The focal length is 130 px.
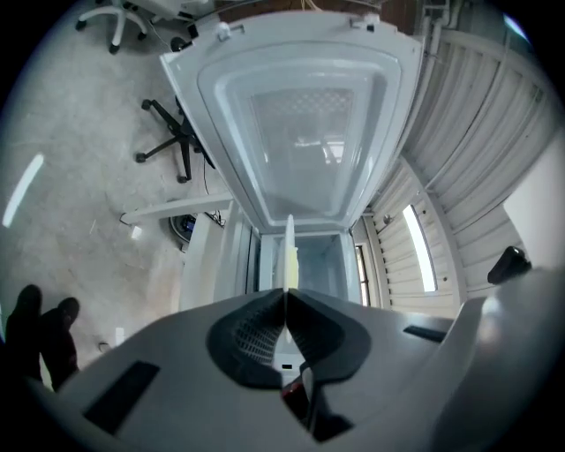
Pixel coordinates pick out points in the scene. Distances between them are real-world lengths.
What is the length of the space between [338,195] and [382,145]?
0.385 feet

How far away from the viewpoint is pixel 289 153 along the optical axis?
6.83 inches

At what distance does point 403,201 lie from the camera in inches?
69.95

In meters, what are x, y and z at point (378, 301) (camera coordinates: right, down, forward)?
(1.888, 1.557, 2.159)

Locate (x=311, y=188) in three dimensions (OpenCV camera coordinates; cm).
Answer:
(4.6, -6.4, 22.9)

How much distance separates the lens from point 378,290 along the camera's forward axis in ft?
7.368

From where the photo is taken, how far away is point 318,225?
0.965 ft

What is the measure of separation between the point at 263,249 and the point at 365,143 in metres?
0.261

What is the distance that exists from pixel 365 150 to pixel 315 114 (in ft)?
0.277

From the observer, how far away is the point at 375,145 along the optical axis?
140mm

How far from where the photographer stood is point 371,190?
19.9 centimetres

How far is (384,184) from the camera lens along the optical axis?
202.5cm

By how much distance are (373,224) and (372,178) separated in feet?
10.383

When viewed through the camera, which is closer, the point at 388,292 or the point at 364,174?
the point at 364,174

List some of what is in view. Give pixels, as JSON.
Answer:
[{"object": "plate", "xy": [290, 252]}]

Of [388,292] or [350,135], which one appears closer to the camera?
[350,135]

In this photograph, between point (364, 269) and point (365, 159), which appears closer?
point (365, 159)

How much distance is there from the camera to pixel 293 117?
0.132 meters
